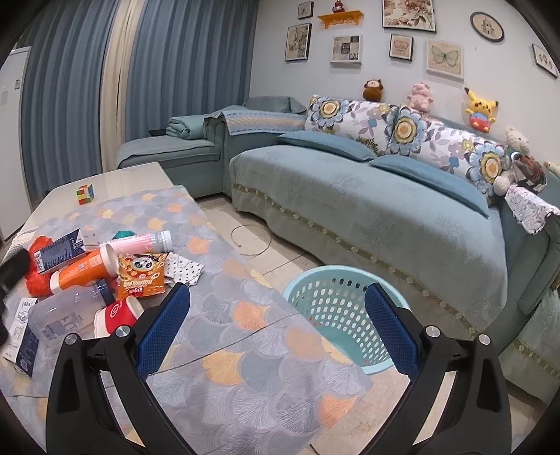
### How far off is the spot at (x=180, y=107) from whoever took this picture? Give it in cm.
Approximately 191.8 cm.

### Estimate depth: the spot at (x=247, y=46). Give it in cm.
Approximately 200.0 cm.

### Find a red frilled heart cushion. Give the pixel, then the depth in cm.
Not found.

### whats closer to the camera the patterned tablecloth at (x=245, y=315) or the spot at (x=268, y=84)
The patterned tablecloth at (x=245, y=315).

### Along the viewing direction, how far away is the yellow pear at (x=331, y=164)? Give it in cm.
Can't see any yellow pear.

